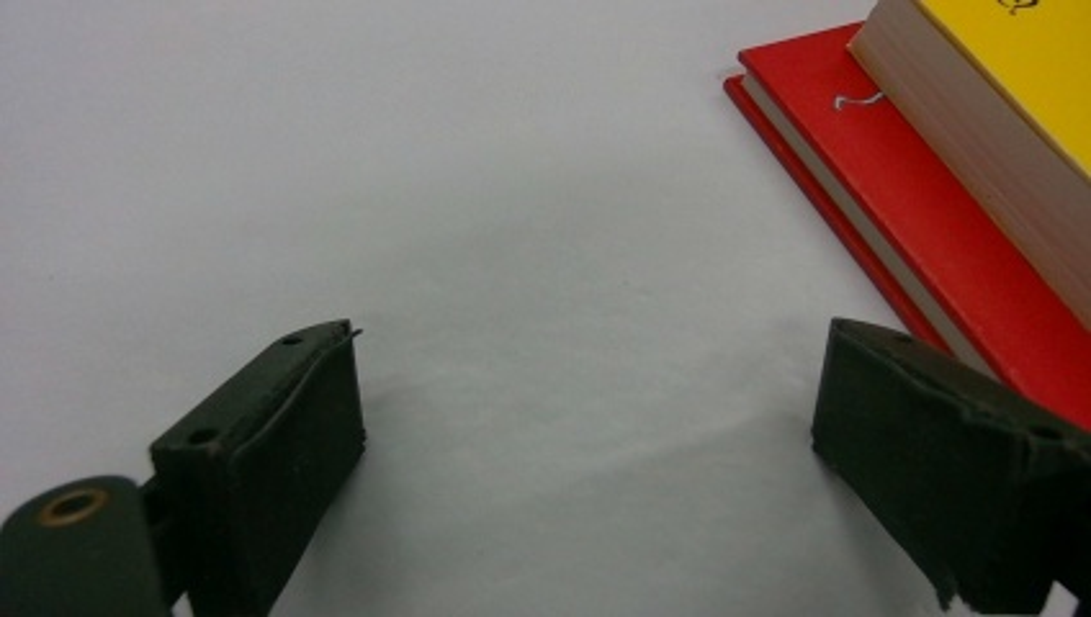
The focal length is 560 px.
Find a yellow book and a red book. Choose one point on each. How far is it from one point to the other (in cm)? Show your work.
Yellow book: pixel (1017, 88), depth ≈ 10.1 cm
Red book: pixel (955, 217), depth ≈ 10.9 cm
Difference in the image plane ≈ 2.3 cm
Depth difference = 10.9 - 10.1 = 0.8 cm
Total distance = √(difference in the image plane² + depth difference²) = √(2.3² + 0.8²) = 2.4 cm
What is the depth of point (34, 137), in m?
0.133
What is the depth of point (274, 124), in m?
0.136
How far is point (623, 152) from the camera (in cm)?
13.2
